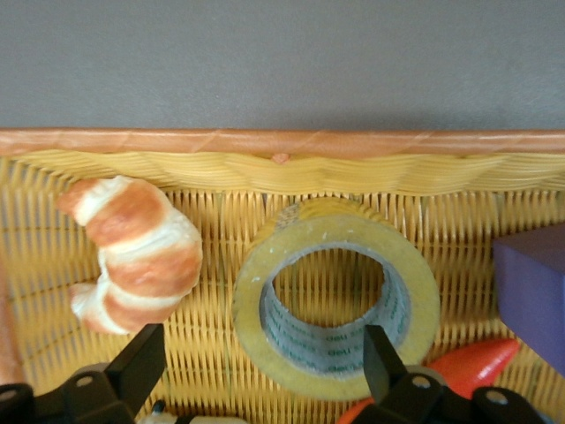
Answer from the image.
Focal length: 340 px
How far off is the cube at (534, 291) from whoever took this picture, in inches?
7.3 in
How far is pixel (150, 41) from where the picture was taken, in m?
0.206 m
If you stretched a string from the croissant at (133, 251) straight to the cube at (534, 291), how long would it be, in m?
0.218 m
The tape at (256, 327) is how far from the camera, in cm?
19.1 cm
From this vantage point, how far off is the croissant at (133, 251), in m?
0.182 m
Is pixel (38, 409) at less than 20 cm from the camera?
yep
